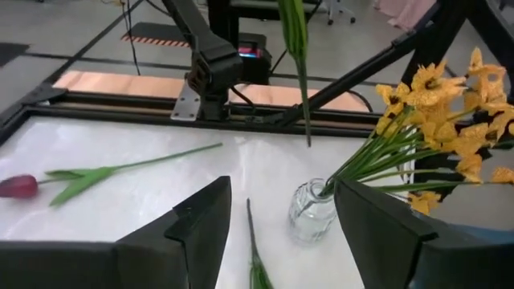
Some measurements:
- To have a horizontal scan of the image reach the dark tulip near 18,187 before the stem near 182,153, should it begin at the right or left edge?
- left
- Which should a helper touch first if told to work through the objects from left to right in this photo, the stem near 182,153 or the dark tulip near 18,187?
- the dark tulip
